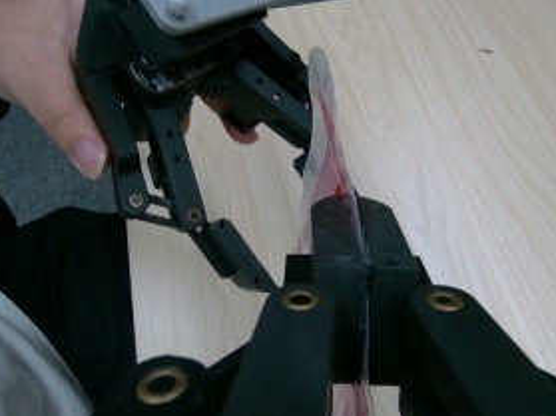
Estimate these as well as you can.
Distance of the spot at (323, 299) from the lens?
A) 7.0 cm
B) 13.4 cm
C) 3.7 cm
A) 7.0 cm
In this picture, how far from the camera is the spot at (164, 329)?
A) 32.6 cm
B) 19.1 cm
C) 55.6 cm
A) 32.6 cm
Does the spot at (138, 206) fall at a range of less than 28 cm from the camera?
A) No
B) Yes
B) Yes
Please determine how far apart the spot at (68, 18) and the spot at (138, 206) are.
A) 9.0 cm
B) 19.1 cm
A) 9.0 cm
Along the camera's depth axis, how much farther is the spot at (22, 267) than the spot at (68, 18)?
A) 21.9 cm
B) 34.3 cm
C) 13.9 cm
A) 21.9 cm
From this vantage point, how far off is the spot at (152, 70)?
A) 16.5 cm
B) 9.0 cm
A) 16.5 cm
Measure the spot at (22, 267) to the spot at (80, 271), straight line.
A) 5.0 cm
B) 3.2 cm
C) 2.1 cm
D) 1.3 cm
A) 5.0 cm
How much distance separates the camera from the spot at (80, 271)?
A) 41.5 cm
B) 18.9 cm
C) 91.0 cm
A) 41.5 cm
